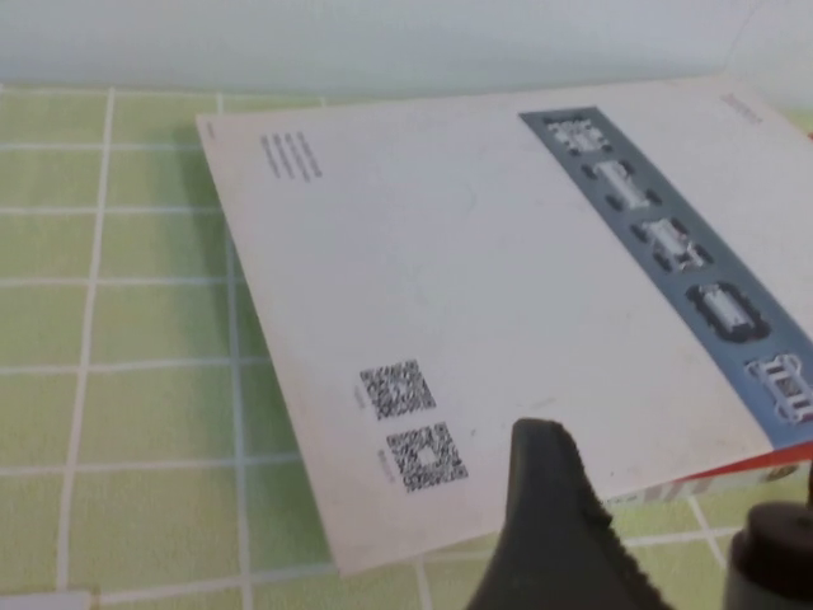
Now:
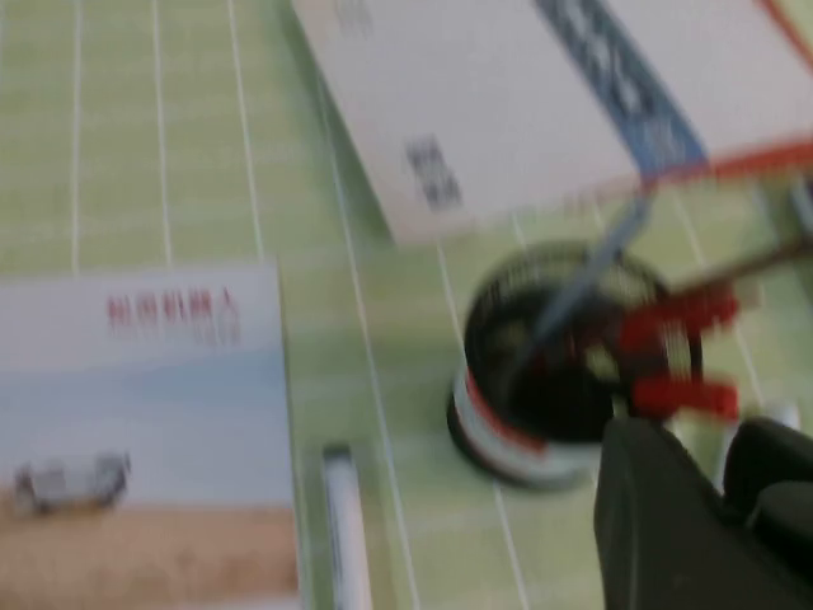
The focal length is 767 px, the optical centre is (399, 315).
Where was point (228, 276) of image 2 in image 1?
out of view
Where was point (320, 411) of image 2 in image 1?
out of view
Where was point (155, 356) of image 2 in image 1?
out of view
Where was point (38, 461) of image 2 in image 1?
out of view
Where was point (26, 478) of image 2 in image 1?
out of view
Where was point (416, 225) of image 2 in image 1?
[378, 532]
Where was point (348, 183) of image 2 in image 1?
[258, 438]
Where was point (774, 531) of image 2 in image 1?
on the gripper
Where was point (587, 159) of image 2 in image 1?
[679, 416]
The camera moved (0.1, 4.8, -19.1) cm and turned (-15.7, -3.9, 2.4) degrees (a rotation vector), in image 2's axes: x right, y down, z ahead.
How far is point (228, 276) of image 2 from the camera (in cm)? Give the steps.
In image 1: out of view, so can't triangulate
Depth ≈ 40.8 cm
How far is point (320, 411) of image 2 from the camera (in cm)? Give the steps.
In image 1: out of view, so can't triangulate
Depth ≈ 37.6 cm
